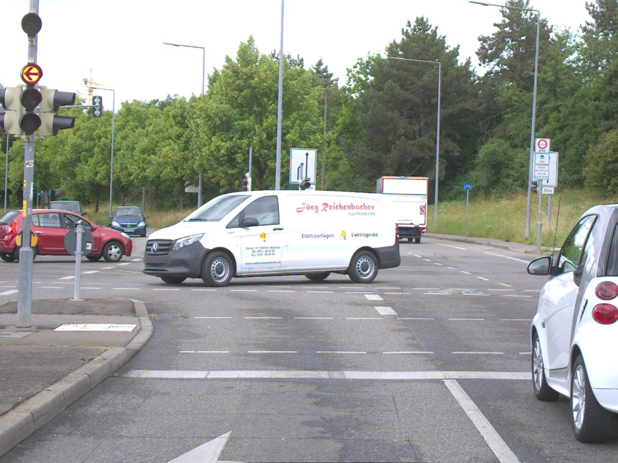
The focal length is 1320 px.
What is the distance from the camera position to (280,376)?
11807mm

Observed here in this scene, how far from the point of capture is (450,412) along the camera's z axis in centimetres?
980

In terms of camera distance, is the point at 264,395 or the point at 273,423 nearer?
the point at 273,423

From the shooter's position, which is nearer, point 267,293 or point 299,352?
point 299,352

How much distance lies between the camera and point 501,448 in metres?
8.29

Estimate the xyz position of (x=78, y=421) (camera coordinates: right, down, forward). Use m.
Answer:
(-1.61, 1.32, 9.29)

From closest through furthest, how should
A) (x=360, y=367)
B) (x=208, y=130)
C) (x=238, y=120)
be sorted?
(x=360, y=367) → (x=238, y=120) → (x=208, y=130)

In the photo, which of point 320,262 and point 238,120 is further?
point 238,120

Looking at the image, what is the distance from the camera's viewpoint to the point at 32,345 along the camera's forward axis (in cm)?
1389

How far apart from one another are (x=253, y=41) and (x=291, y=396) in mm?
60940

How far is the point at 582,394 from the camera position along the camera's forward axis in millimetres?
8738

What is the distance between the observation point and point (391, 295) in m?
22.7

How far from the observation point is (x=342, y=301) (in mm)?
21140

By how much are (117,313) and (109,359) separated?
19.5 ft

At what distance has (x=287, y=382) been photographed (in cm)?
1144

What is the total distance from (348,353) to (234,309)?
5999 mm

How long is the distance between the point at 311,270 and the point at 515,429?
56.1 feet

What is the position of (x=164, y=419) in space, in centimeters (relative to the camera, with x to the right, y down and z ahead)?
(-103, 133, 945)

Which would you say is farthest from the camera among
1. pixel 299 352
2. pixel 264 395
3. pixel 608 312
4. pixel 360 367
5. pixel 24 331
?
pixel 24 331

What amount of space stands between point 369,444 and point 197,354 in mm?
5297

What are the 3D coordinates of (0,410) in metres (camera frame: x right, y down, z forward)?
(-2.04, 1.18, 8.79)

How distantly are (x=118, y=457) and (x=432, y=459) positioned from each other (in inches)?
74.3

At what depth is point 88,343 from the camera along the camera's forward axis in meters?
14.1
